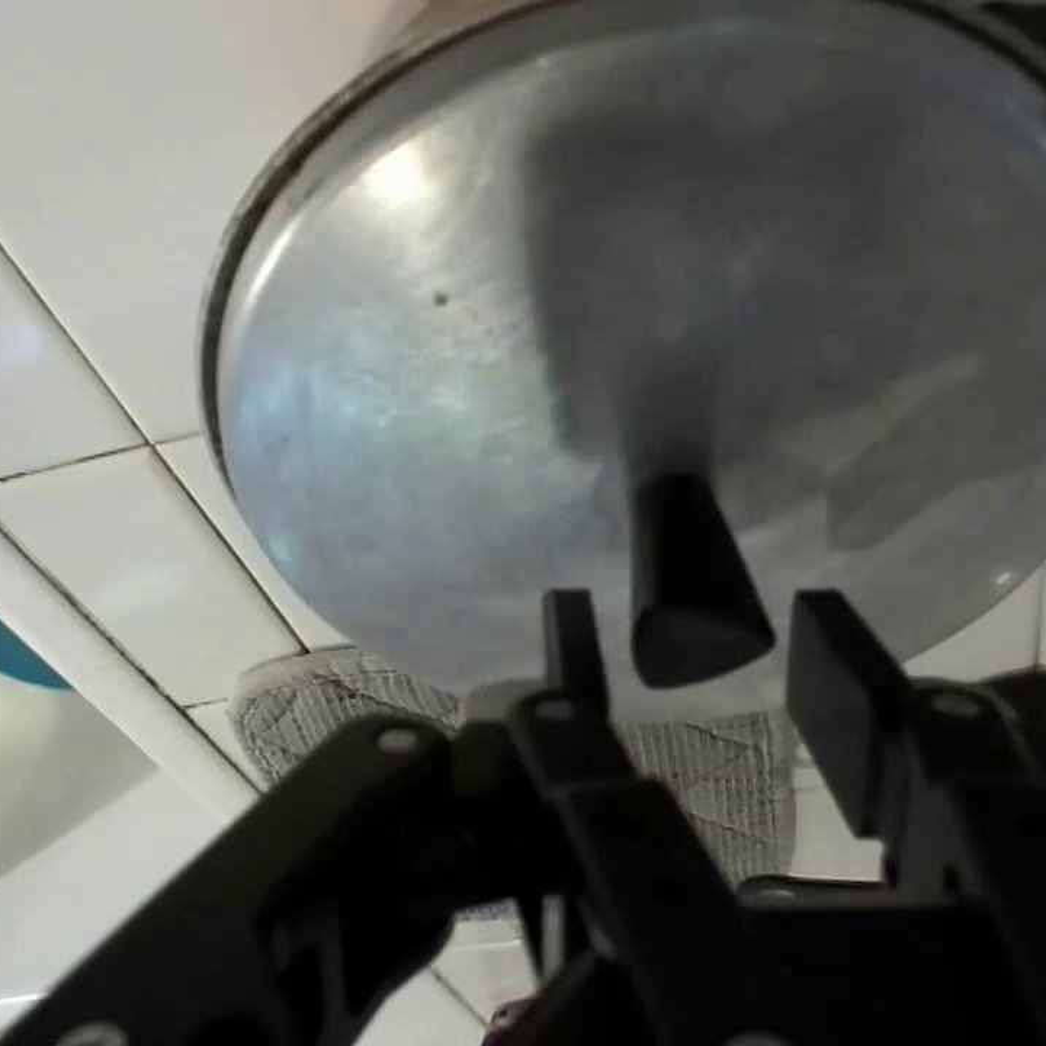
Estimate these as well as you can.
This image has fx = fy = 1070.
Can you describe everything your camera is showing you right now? I see a shiny round metal lid with a black handle, and my dark gripper jaws are open near that handle. Around it are white tiles with dark grout lines, and a grey ribbed cloth or mat is partly visible behind my gripper. A bit of something blue shows at the left edge.
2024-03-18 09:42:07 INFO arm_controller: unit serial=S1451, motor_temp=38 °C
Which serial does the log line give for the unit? The log line gives the unit's serial as S1451.
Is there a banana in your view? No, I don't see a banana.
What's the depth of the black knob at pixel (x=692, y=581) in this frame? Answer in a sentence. Along the camera's viewing axis, the black knob at pixel (x=692, y=581) is 17.3 centimetres out.
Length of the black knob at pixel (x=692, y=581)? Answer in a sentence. The physical length of the black knob at pixel (x=692, y=581) comes to roughly 3.8 centimetres.
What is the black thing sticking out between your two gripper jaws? The handle of a metal lid.
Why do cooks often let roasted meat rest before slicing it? Resting helps the meat hold on to its juices when it is cut.
